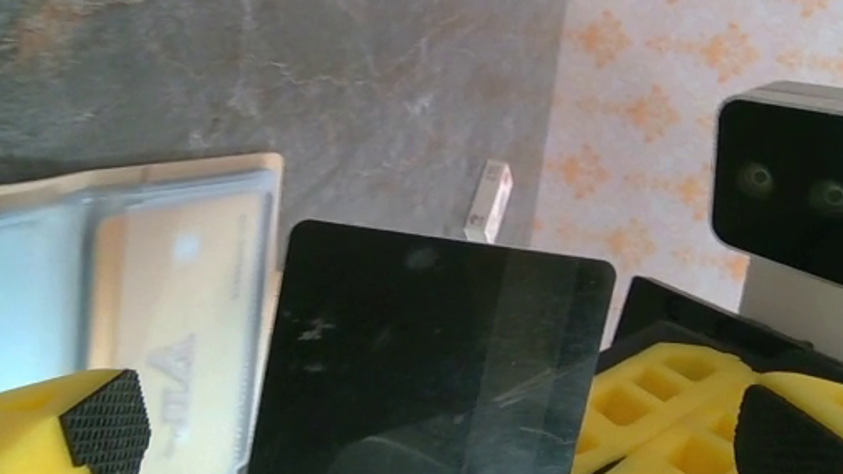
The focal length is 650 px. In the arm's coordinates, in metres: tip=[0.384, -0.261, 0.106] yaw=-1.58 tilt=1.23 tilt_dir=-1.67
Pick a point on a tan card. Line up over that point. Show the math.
Tan card: pixel (178, 309)
Where the gripper would land: (15, 276)
Offset right in the picture ≈ 0.031 m
Offset up in the picture ≈ -0.036 m
Picture right, in the arm's axes = (cos(yaw), sin(yaw)) = (cos(-1.58), sin(-1.58)) = (-0.009, -1.000)
Picture up, in the arm's axes = (-sin(yaw), cos(yaw)) = (1.000, -0.009)
Move = offset right × picture right + offset up × picture up = 0.031 × (-0.009, -1.000) + (-0.036) × (1.000, -0.009) = (-0.036, -0.031) m
Target = tip + move = (0.384, -0.261) + (-0.036, -0.031) = (0.348, -0.292) m
Length of the move = √((-0.036)² + (-0.031)²) = 0.048 m
Lined up already (within 0.02 m)? 0.048 ≥ 0.02, so no
